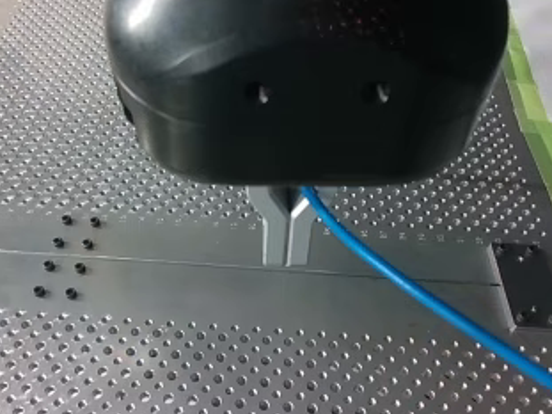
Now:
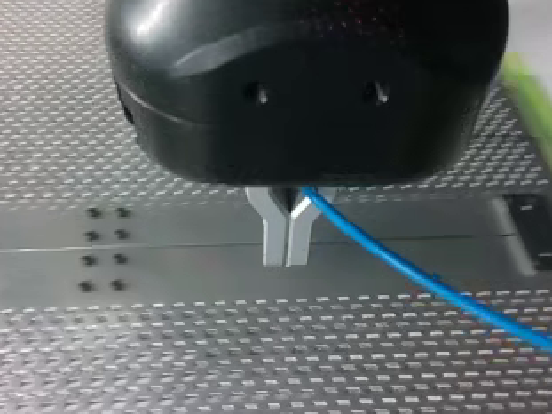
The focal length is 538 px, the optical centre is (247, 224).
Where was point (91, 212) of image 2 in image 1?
[65, 219]
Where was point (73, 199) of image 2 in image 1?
[52, 206]
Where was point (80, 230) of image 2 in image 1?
[50, 236]
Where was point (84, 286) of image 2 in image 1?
[39, 292]
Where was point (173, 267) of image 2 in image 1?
[133, 281]
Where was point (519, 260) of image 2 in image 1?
[502, 312]
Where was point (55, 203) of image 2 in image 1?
[33, 208]
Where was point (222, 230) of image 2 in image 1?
[192, 249]
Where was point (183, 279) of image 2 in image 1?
[141, 295]
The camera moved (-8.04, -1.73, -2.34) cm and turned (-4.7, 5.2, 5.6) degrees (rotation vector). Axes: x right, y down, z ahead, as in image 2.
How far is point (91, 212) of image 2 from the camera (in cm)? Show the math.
Match in image 1: (65, 219)
Lens distortion: small
Without the rotation = (65, 219) rotated by (4.7, -5.2, -5.6) degrees = (6, 195)
Shift in x = 6 - 91 = -85 px
Pixels from centre = 6 - 247 = -241 px
Depth = (focal length * move right - pixels from centre * move ahead) / shift = (538 * (-8.04) - (-241) * (-2.34)) / (-85) = (-4325.52 - 563.94) / (-85) = -4889.46 / (-85) = 57.5 cm
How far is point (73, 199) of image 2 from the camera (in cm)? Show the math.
Match in image 1: (52, 206)
Lens distortion: small
Without the rotation = (52, 206) rotated by (4.7, -5.2, -5.6) degrees = (-9, 183)
Shift in x = -9 - 73 = -82 px
Pixels from centre = -9 - 247 = -256 px
Depth = (focal length * move right - pixels from centre * move ahead) / shift = (538 * (-8.04) - (-256) * (-2.34)) / (-82) = (-4325.52 - 599.04) / (-82) = -4924.56 / (-82) = 60.1 cm
